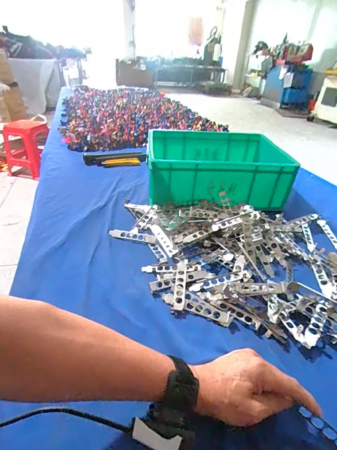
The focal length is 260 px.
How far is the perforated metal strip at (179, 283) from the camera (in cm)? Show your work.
Edge pixels: (181, 261), (178, 311)
True size ≈ 9.6 cm
Size in pixels = √((181 - 178)² + (311 - 261)²) = 50 px
Distance from the camera = focal length × true size / size in pixels = 260 × 9.6 / 50 = 49.9 cm
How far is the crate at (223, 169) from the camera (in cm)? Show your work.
Edge pixels: (147, 164), (298, 172)
True size ≈ 48.3 cm
Size in pixels = √((298 - 147)² + (172 - 164)²) = 151 px
Distance from the camera = focal length × true size / size in pixels = 260 × 48.3 / 151 = 83.2 cm
